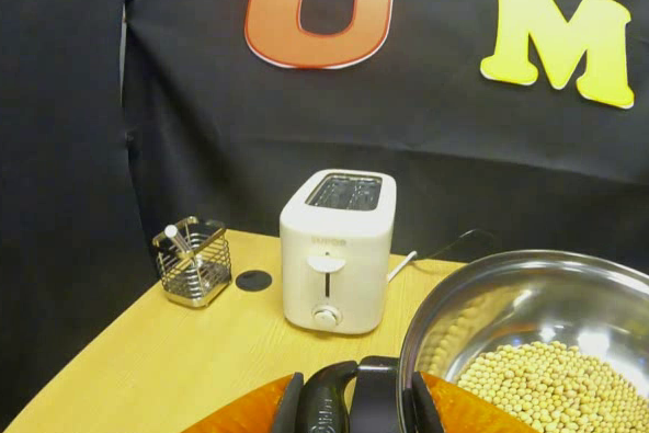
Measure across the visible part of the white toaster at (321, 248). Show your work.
True size ≈ 11.3 cm
Edge pixels: (281, 244), (388, 256)
Apparent size = √((388 - 281)² + (256 - 244)²) = 108 px
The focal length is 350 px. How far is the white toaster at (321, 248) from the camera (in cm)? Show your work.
Distance from the camera = focal length · true size / apparent size = 350 · 11.3 / 108 = 36.6 cm
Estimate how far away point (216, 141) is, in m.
0.625
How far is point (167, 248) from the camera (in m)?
0.366
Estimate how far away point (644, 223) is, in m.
0.635
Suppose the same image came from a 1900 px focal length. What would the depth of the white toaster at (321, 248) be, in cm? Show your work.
Distance from the camera = focal length · true size / apparent size = 1900 · 11.3 / 108 = 198.8 cm
